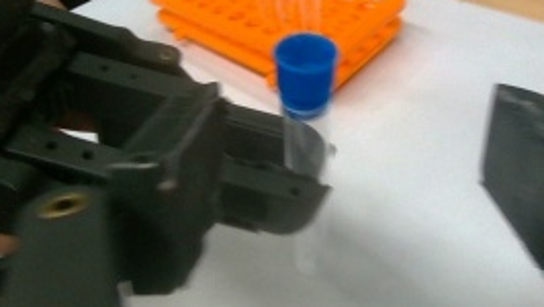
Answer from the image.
[request] Against the blue cap at 305,52, is the orange rack at 215,13 positioned right or left in this shot?
[reply] Left
[request] The orange rack at 215,13 stays put; to reach it, must the blue cap at 305,52 move farther from the camera or closer to it?
[reply] Farther
[request] Is the blue cap at 305,52 under 3 cm across?
[reply] Yep
